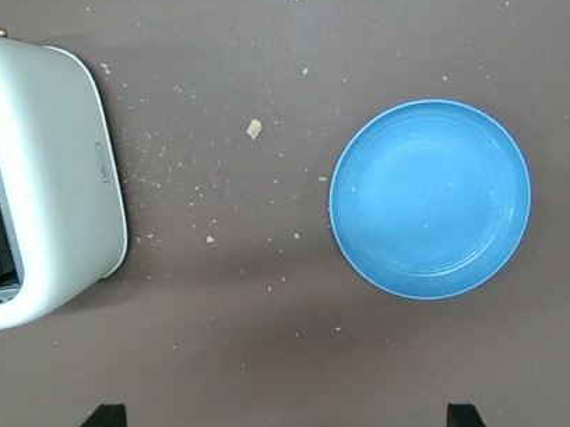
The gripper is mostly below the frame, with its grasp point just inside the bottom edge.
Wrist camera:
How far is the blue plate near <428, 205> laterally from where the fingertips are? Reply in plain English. Laterally, the blue plate near <428, 205> lies away from the gripper tips by 11.7 cm right.
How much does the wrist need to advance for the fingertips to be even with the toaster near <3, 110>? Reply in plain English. Measured along the approach axis, the fingertips are short of the toaster near <3, 110> by 22.5 cm.
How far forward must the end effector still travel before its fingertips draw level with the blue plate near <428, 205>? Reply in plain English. For the fingertips to be even with the blue plate near <428, 205>, the arm must advance 39.2 cm.
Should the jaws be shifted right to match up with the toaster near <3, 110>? No
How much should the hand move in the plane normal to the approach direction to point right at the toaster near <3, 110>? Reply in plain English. The sideways and vertical offset from the gripper's axis to the toaster near <3, 110> is 21.5 cm left and 11.4 cm up.
